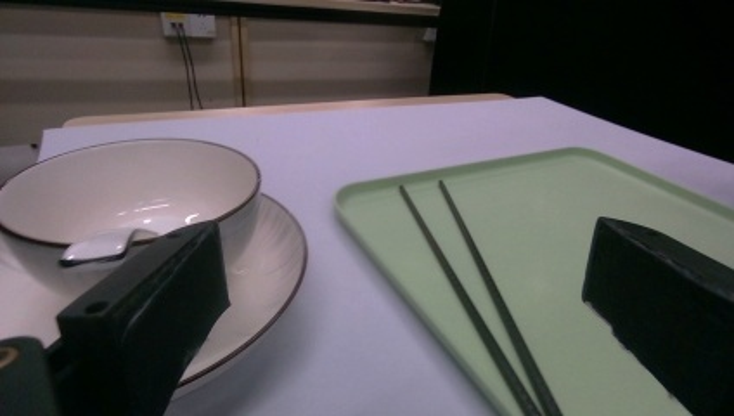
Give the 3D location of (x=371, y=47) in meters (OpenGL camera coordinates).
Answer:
(0.019, 0.754, -1.762)

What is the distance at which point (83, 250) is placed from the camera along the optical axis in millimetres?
120

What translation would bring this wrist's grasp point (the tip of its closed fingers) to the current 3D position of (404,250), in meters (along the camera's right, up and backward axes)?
(0.018, -0.024, -0.167)

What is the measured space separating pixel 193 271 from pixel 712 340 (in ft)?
0.31

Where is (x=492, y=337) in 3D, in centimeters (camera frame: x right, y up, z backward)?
(7.2, -7.4, -21.6)

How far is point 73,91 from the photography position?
4.194ft

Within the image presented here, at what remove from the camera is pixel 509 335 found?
22.1cm

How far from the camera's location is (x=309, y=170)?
1.237 ft

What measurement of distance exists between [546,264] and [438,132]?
27.4 centimetres

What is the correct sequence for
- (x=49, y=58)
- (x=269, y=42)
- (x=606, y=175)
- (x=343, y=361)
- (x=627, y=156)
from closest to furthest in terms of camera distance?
(x=343, y=361) < (x=606, y=175) < (x=627, y=156) < (x=49, y=58) < (x=269, y=42)

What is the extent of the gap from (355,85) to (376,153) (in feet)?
4.91

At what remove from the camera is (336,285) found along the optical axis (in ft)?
0.80

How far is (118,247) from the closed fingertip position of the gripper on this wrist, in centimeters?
9.3

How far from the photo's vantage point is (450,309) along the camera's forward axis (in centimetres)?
23.5

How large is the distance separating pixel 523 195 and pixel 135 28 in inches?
56.94

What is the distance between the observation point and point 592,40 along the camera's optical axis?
0.95 m

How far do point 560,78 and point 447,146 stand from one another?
2.561ft

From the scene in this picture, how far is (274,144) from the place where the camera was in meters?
0.42

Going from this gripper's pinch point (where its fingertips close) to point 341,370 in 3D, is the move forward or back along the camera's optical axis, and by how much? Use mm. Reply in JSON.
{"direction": "forward", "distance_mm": 80}

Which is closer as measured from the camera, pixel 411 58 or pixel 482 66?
pixel 482 66

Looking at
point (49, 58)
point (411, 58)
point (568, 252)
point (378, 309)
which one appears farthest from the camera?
point (411, 58)

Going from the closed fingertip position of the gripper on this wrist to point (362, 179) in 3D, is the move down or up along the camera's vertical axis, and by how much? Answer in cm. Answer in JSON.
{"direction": "up", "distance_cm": 3.6}

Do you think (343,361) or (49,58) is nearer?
(343,361)

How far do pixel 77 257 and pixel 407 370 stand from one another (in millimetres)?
154

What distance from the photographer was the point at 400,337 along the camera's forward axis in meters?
0.21

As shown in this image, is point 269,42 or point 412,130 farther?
point 269,42

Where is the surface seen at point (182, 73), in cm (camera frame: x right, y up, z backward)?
(-70.3, 51.2, -142.2)
